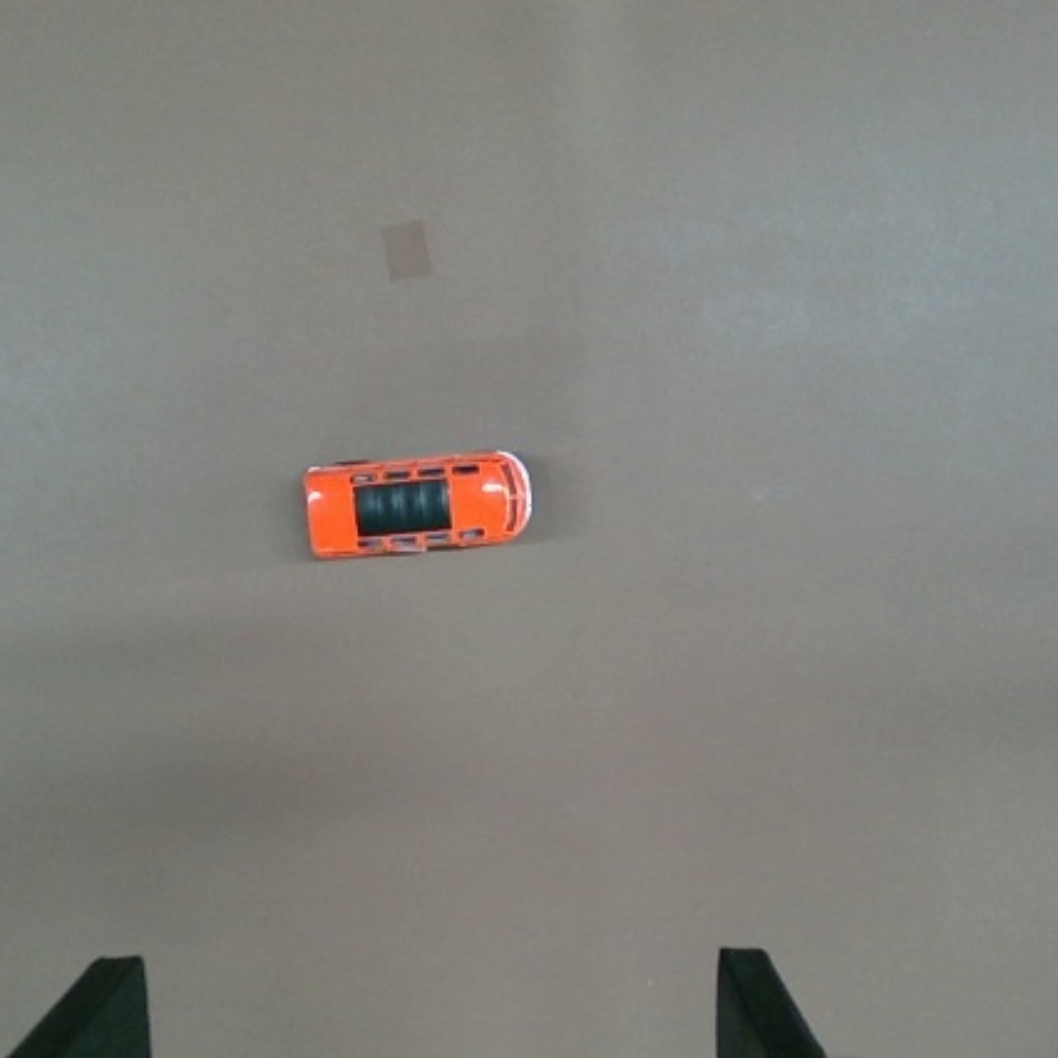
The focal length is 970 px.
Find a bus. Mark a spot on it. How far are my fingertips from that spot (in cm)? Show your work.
Where the fingertips would meet: pixel (439, 970), depth ≈ 16.4 cm
Bus: pixel (413, 510), depth ≈ 51.0 cm
Ahead = object depth − fingertip depth = 51.0 − 16.4 = 34.6 cm
Right of the fingertips ≈ -3.5 cm
Down from the fingertips ≈ -11.3 cm
Straight-line distance = √(ahead² + right² + down²) = √(34.6² + (-3.5)² + (-11.3)²) = 36.6 cm
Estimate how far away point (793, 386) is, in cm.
53.9
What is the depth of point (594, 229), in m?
0.522
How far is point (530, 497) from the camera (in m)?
0.532
